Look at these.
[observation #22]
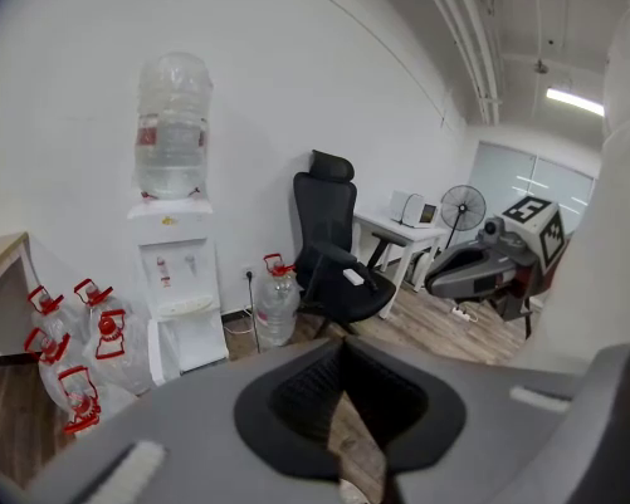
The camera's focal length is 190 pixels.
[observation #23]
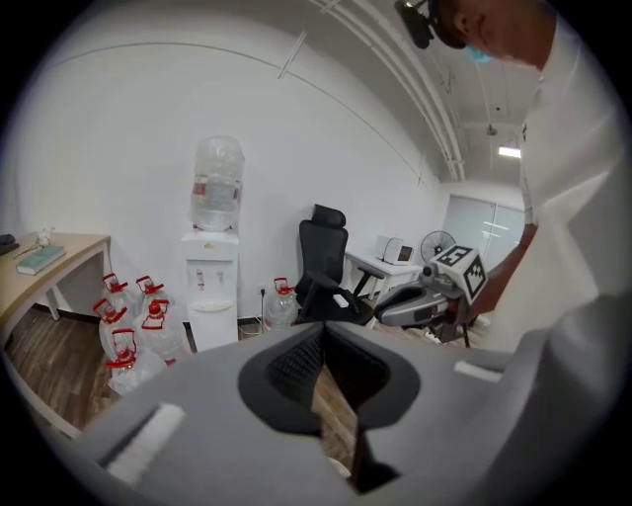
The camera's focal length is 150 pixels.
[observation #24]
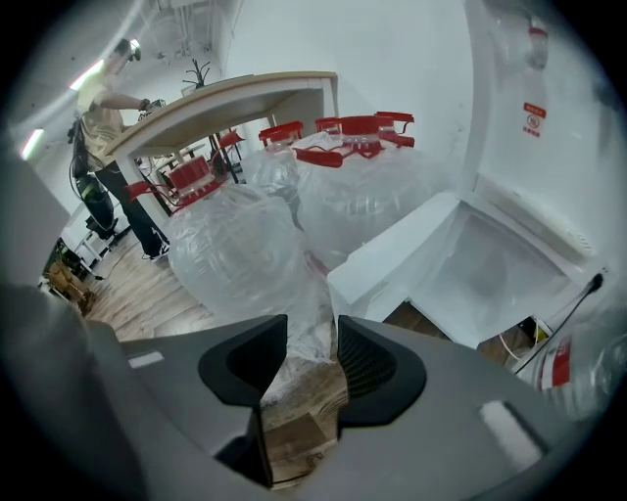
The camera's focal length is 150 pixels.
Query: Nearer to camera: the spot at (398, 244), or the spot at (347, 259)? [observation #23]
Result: The spot at (398, 244)
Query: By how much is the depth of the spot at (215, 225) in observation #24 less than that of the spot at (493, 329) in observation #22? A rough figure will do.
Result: 47 inches
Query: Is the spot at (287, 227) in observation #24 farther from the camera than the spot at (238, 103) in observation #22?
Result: No
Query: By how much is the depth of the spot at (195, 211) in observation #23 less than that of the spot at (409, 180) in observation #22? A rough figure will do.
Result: 51 inches
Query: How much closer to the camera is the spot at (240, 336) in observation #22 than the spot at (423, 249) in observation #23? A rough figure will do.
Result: 80 inches
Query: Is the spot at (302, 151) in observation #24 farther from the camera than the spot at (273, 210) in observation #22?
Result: No
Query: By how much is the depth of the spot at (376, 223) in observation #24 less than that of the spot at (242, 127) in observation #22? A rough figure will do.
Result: 23 inches
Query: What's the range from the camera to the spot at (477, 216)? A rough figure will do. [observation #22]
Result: 107 inches
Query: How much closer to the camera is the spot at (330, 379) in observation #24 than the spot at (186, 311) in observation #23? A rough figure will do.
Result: 22 inches
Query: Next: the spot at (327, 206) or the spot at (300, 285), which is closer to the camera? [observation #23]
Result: The spot at (300, 285)
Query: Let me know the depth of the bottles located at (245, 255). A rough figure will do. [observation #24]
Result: 8 inches
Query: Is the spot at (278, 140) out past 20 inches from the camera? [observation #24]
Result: No
